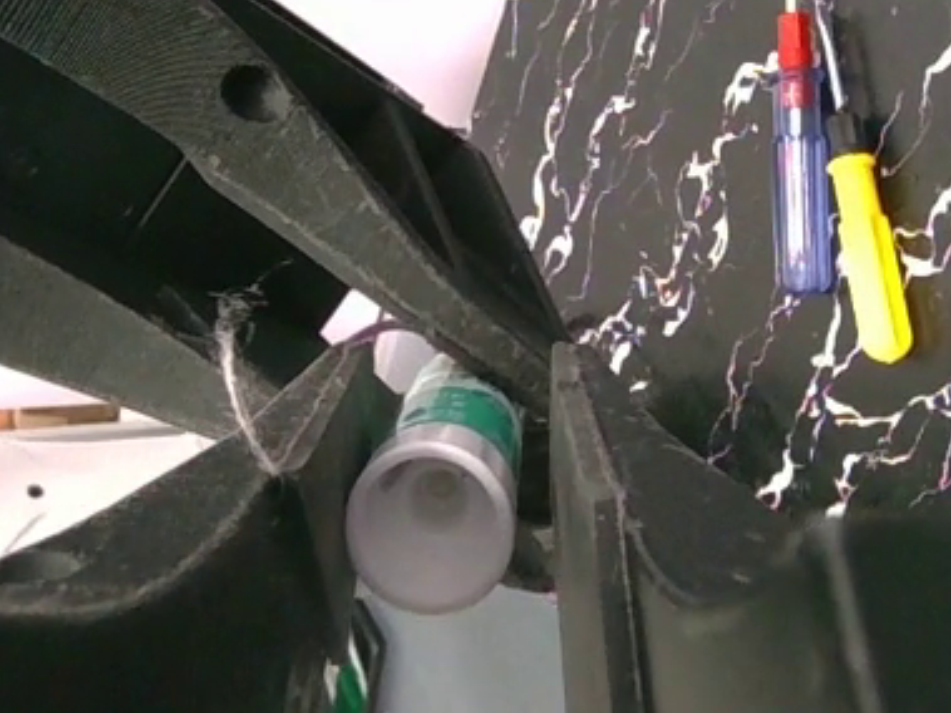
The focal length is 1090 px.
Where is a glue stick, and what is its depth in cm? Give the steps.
Position in the image: (442, 473)
Opposite edges: (375, 455), (512, 534)
Size in the image = sqrt((512 - 375)^2 + (534 - 455)^2) = 158 px
Real size ≈ 1.9 cm
Distance from the camera = focal length * real size / size in the image = 1090 * 1.9 / 158 = 13.1 cm
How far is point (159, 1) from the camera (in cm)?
15.4
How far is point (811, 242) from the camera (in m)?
0.457
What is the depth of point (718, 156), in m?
0.531
